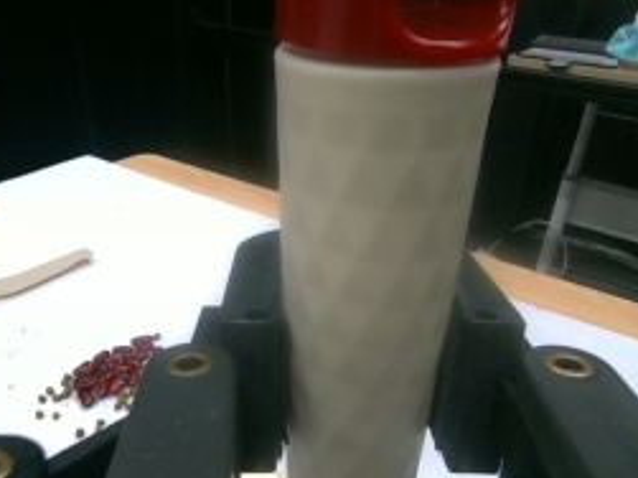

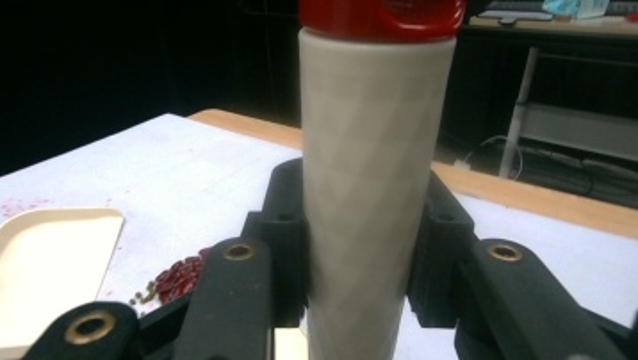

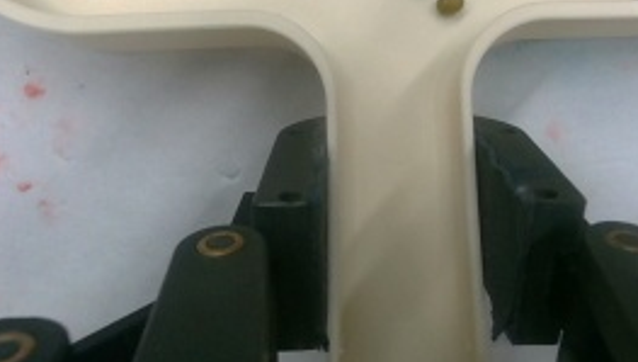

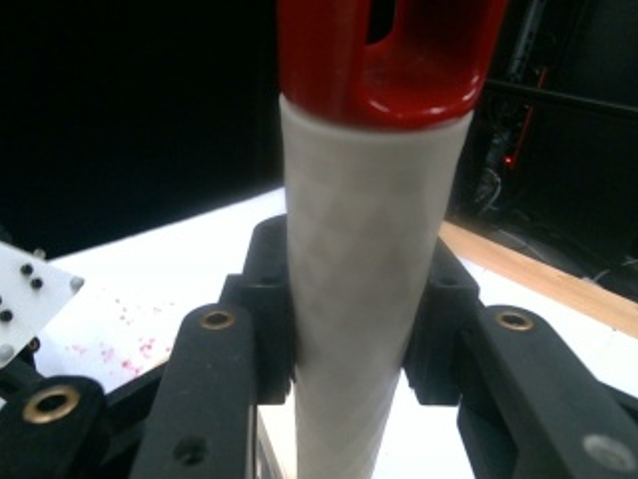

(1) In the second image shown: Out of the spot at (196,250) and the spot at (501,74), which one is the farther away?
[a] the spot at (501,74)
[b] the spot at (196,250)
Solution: a
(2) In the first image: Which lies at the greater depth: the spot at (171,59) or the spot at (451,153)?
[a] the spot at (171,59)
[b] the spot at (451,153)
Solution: a
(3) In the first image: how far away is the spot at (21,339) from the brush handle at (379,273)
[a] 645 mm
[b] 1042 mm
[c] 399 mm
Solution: c
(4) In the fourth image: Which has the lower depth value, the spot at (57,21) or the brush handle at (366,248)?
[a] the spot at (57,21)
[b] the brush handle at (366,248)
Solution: b
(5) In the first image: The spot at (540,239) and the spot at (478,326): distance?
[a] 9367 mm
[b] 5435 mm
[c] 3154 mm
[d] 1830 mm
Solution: d
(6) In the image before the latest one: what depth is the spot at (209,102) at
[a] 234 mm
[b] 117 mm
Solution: b
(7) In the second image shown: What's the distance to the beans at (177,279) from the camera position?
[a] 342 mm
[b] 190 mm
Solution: a
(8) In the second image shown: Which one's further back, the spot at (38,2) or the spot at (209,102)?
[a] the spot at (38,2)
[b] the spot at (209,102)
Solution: b
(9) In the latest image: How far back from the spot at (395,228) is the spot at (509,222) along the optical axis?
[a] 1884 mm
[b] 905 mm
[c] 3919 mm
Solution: a
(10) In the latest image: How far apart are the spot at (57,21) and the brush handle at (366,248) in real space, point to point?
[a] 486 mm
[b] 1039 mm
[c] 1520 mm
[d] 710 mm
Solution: b
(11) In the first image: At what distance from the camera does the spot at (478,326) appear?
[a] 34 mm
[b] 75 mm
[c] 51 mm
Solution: b
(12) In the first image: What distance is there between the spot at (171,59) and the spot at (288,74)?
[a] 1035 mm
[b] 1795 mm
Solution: b
